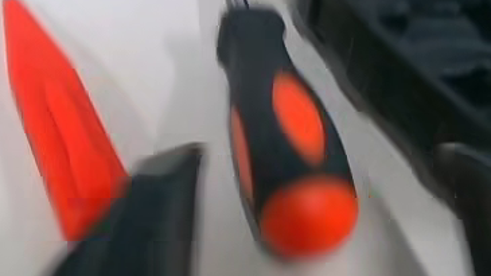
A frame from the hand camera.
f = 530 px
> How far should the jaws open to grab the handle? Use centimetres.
Around 2.6 centimeters.
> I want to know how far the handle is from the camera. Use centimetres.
Around 12.4 centimeters.
